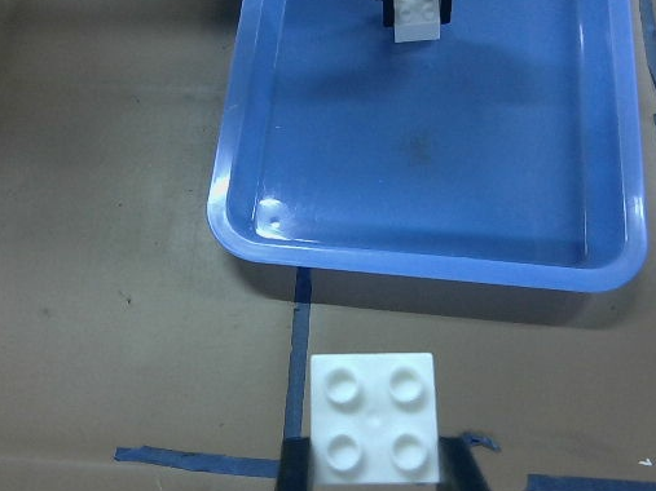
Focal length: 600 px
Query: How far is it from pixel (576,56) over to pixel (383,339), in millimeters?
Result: ~251 millimeters
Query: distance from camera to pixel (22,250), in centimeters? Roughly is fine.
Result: ~40 centimeters
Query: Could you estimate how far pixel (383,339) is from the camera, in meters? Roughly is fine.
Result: ~0.37 meters
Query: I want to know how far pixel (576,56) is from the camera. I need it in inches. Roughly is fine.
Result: ~17 inches
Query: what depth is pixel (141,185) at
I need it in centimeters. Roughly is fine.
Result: ~41 centimeters
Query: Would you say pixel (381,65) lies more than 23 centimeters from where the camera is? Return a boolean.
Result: true
